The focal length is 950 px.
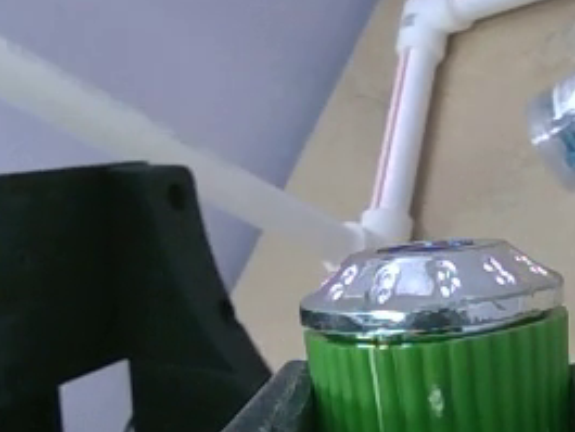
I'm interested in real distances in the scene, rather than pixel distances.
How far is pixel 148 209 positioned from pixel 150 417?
5.1 cm

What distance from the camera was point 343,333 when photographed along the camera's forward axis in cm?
12.4

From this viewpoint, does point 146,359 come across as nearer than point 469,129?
Yes

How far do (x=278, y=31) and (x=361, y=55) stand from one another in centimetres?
6.6

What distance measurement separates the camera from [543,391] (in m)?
0.122

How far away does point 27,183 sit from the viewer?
0.721 feet

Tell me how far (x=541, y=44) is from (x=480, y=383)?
0.501 meters

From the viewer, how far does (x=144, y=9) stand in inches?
27.04

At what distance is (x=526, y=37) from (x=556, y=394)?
503 millimetres

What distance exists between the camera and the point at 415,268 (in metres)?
0.124

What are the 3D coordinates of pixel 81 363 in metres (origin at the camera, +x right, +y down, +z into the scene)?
(-0.047, 0.035, 0.231)

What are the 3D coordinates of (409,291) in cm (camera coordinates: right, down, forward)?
(1.6, 1.0, 12.2)

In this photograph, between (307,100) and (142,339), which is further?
(307,100)

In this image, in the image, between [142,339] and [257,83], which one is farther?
[257,83]

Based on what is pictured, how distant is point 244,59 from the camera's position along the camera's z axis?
0.732m

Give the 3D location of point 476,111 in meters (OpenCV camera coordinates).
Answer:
(0.123, -0.067, 0.605)

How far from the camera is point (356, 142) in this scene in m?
0.689

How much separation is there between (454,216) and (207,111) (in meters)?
0.228

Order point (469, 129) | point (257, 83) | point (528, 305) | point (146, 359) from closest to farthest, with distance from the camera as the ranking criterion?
point (528, 305) < point (146, 359) < point (469, 129) < point (257, 83)

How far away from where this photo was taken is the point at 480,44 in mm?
626

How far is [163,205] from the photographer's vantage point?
23.8 cm

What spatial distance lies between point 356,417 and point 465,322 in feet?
0.064

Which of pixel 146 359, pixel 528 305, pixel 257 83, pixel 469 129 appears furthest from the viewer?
pixel 257 83
